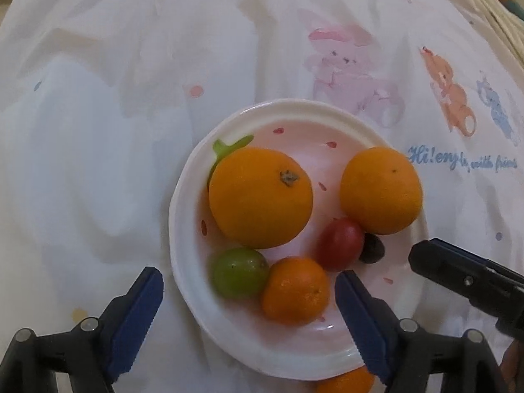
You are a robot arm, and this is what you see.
0.02 m wide hole, the big orange at 259,189 pass or not
Yes or no?
no

In the actual world, the white plate at 317,134 is how far from the red fruit at 341,240?
Around 0.085 m.

Which sits further from the lens, the white plate or the red fruit at 341,240?
The white plate is the more distant one.

